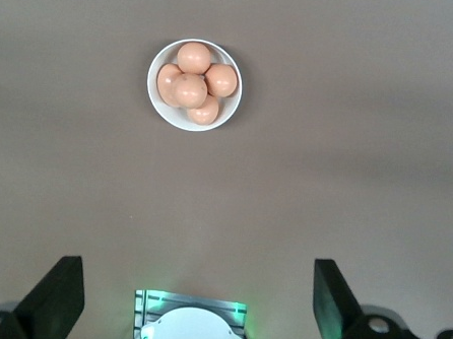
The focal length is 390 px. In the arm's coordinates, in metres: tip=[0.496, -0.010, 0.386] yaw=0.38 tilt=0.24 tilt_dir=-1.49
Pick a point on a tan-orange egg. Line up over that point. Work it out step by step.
Tan-orange egg: pixel (203, 115)
Where the gripper would land: (235, 79)
Error right in the picture ≈ -0.040 m
Error up in the picture ≈ -0.044 m
Picture right, in the arm's axes = (cos(yaw), sin(yaw)) = (cos(0.38), sin(0.38)) = (0.929, 0.371)
Picture up, in the arm's axes = (-sin(yaw), cos(yaw)) = (-0.371, 0.929)
Move = error right × picture right + error up × picture up = -0.040 × (0.929, 0.371) + (-0.044) × (-0.371, 0.929) = (-0.021, -0.056) m
New position = tip + move = (0.496, -0.010) + (-0.021, -0.056) = (0.475, -0.066) m
Length of the move = √((-0.021)² + (-0.056)²) = 0.060 m
Already lined up (within 0.02 m)? 0.060 ≥ 0.02, so no
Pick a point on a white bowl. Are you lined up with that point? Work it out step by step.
White bowl: pixel (177, 117)
Where the gripper would land: (235, 79)
Error right in the picture ≈ -0.078 m
Error up in the picture ≈ -0.055 m
Picture right, in the arm's axes = (cos(yaw), sin(yaw)) = (cos(0.38), sin(0.38)) = (0.929, 0.371)
Picture up, in the arm's axes = (-sin(yaw), cos(yaw)) = (-0.371, 0.929)
Move = error right × picture right + error up × picture up = -0.078 × (0.929, 0.371) + (-0.055) × (-0.371, 0.929) = (-0.052, -0.080) m
New position = tip + move = (0.496, -0.010) + (-0.052, -0.080) = (0.444, -0.090) m
Length of the move = √((-0.052)² + (-0.080)²) = 0.095 m
Lined up (within 0.02 m)? 0.095 ≥ 0.02, so no
